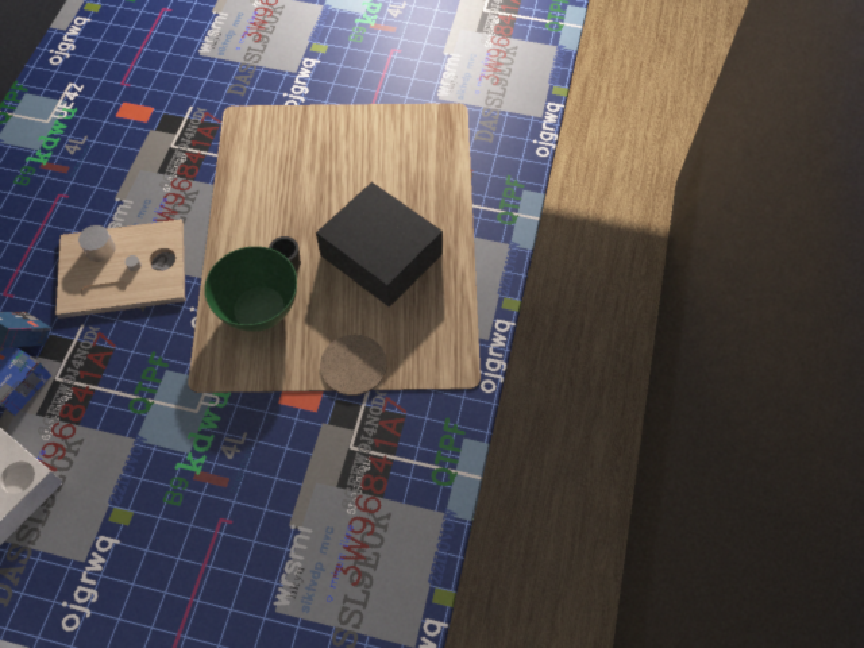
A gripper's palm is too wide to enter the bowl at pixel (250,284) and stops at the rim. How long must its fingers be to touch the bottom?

0.059 m

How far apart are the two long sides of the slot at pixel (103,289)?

0.019 m

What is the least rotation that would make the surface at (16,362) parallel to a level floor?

0 degrees

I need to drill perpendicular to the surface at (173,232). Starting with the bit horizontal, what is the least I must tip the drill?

90 degrees

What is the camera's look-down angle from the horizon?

61 degrees

